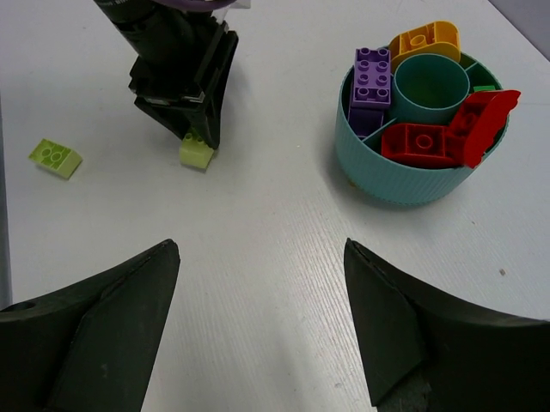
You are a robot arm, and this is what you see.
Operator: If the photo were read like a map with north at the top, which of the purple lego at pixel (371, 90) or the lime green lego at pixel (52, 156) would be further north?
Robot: the purple lego
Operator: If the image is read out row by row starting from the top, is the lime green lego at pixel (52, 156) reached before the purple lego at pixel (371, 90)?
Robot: no
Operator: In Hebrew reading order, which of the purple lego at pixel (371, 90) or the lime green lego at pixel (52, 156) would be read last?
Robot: the lime green lego
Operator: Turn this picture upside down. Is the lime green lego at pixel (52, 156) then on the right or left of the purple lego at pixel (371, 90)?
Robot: right
